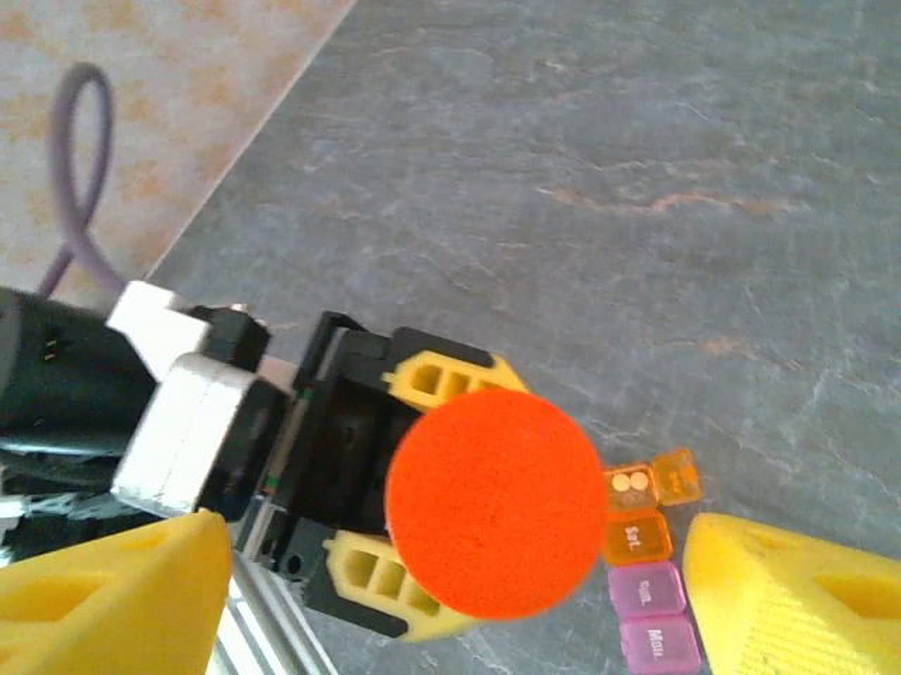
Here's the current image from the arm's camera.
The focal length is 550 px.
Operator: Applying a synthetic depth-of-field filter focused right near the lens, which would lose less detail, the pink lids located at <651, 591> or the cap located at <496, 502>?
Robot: The cap.
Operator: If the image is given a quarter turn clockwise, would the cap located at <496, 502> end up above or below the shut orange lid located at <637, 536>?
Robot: Above.
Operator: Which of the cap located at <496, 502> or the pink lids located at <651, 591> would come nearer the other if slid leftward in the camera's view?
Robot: The pink lids.
